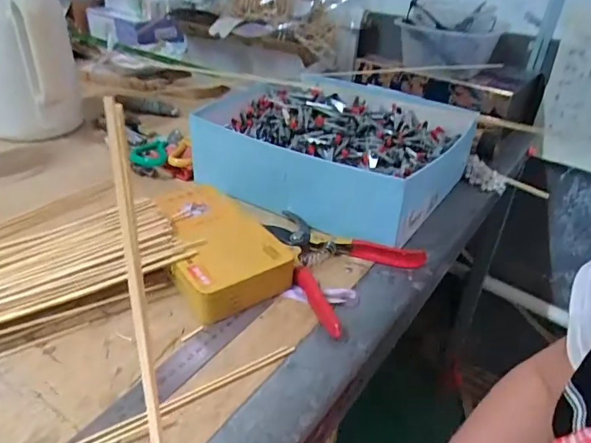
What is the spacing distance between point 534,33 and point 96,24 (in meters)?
1.025

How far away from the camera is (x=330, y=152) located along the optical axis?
65.7 cm

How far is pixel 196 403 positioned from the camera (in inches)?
14.44

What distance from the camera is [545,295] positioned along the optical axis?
106.6cm

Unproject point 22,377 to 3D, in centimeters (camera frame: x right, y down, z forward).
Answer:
(-22.0, 12.5, 37.7)

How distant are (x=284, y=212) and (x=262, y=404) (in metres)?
0.269

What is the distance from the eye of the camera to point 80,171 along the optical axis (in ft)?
2.340

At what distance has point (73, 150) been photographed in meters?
0.733

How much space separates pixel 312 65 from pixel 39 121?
52.7cm

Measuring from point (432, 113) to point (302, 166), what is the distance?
0.287 m

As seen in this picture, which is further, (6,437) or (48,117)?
(48,117)

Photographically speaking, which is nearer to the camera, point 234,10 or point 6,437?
point 6,437

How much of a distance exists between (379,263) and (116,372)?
0.286 meters

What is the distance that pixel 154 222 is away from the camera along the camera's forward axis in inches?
19.25

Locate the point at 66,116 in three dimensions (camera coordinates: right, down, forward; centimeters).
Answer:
(-37.0, -17.0, 75.9)

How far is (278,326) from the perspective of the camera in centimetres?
43.6

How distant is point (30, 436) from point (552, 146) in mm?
931

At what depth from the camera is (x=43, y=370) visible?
1.252ft

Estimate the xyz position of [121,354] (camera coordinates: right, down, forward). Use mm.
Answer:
(-149, 113, 399)

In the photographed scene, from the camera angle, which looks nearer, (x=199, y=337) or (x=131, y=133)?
(x=199, y=337)

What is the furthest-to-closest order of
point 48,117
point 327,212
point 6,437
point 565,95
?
point 565,95
point 48,117
point 327,212
point 6,437

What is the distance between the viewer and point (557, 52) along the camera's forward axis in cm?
84.9

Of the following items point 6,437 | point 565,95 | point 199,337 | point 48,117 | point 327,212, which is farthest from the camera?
point 565,95
